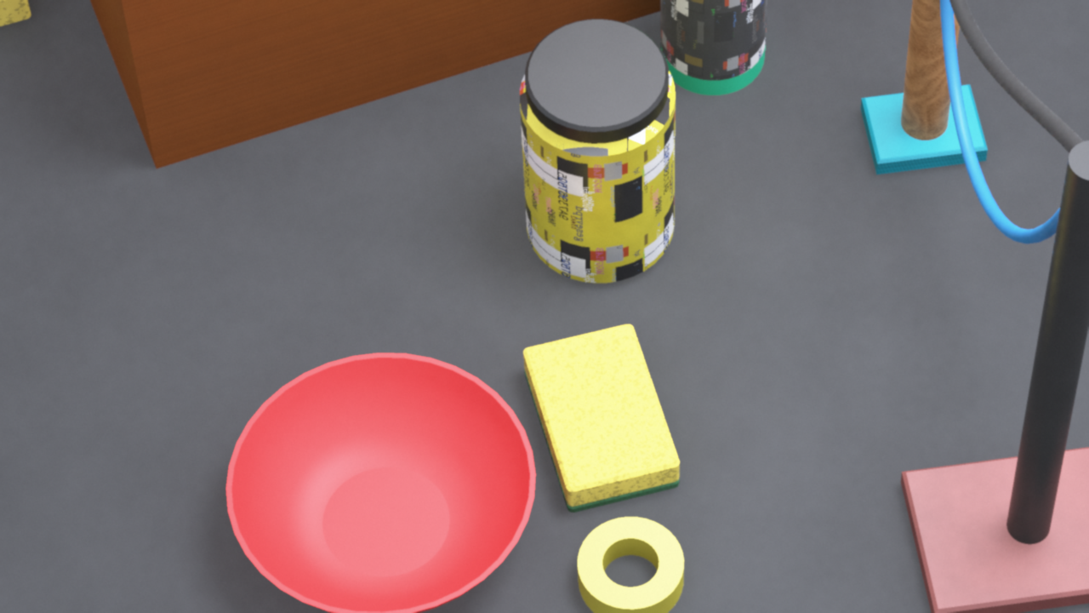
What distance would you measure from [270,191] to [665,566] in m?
0.369

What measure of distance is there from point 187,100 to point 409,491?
0.289 meters

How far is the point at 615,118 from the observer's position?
185.6 cm

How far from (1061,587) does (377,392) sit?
406 mm

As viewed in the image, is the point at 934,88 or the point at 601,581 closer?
the point at 601,581

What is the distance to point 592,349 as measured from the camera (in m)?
1.918

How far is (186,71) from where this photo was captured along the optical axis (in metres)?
1.973

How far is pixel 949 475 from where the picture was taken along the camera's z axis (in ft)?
6.150

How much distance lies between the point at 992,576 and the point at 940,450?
9.7 cm

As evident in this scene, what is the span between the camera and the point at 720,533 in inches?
73.79

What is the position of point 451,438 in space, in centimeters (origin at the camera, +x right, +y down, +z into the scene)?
(-5.4, 7.6, 189.8)

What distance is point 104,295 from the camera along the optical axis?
78.00 inches

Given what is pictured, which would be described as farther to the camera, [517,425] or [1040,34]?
[1040,34]

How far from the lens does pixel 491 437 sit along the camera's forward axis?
1882mm

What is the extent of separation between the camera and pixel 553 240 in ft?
6.397

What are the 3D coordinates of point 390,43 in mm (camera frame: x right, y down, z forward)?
(-95, -162, 2023)
